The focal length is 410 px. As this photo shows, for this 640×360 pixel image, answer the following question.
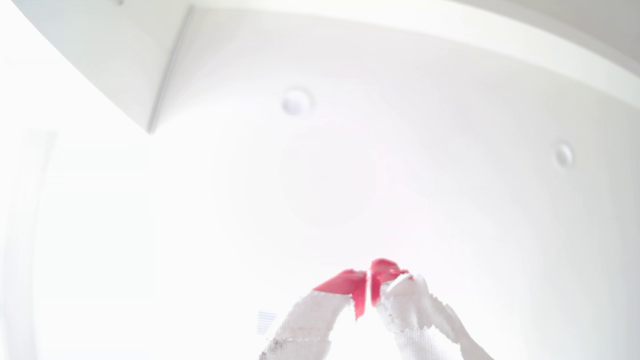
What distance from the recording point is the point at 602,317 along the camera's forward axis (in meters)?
0.66

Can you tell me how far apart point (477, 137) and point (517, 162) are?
9.2cm

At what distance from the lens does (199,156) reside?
67.4 cm

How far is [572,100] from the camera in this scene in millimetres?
711

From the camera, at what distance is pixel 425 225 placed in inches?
26.44

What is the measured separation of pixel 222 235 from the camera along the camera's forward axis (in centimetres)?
66.3

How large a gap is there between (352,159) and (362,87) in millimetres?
128

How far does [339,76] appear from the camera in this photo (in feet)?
2.28

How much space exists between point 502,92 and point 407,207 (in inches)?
11.56

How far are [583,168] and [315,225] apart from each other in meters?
0.55

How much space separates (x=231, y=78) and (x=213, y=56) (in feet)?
0.20

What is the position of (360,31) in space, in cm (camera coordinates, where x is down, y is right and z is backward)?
(-28.8, 4.5, -70.7)

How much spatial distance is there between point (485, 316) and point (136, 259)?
635 mm

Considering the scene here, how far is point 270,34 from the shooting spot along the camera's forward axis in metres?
0.70

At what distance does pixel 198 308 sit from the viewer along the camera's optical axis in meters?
0.65

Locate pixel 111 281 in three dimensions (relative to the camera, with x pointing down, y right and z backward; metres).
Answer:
(0.177, -0.426, -0.653)

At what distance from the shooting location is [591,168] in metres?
0.69

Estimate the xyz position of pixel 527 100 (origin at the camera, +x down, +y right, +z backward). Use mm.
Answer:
(-172, 373, -707)
